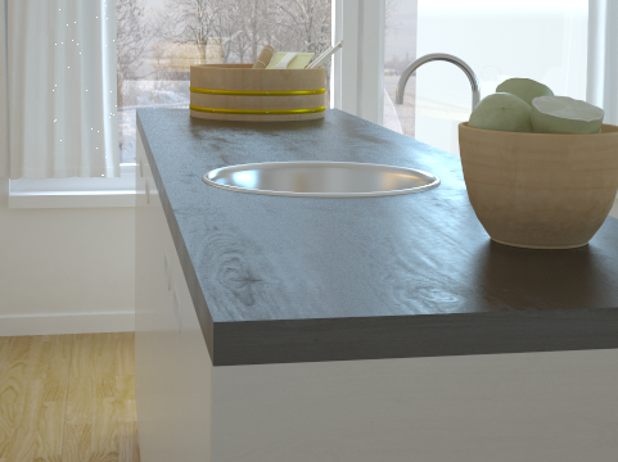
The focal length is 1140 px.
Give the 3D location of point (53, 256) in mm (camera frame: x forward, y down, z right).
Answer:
(4404, 91, -975)

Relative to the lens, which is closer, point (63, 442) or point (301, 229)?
point (301, 229)

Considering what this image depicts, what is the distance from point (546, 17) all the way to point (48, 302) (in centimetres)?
232

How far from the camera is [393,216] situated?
1.57 metres

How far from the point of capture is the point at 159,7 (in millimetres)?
4388

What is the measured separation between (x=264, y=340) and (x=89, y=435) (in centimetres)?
251

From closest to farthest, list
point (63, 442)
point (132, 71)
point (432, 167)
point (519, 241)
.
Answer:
point (519, 241) → point (432, 167) → point (63, 442) → point (132, 71)

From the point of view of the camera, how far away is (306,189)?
2104mm

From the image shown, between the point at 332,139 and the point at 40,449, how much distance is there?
54.0 inches

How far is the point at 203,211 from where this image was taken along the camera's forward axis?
1.59m

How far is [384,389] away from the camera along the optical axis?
106 cm

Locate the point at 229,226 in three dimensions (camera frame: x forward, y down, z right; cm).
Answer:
(148, -1, -10)

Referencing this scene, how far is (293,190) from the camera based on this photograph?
2.10 meters

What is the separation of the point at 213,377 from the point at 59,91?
3319mm

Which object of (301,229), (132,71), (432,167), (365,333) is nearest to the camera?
(365,333)

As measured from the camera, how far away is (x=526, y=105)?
53.4 inches

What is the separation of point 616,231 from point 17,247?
327 cm

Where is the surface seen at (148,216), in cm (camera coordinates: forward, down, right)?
(245, -3, -34)

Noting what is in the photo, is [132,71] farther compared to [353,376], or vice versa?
[132,71]

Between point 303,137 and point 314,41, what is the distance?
2.03 metres

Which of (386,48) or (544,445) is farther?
(386,48)

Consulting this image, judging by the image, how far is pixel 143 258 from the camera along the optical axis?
276 cm

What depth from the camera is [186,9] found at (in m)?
4.41
